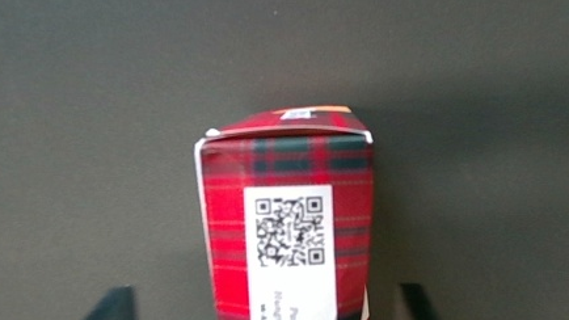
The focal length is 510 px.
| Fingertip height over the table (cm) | 5.6 |
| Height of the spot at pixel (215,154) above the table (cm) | 9.5 |
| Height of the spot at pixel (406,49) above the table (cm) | 0.0 |
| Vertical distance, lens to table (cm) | 21.4 |
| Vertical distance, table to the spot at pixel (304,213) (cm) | 9.7 |
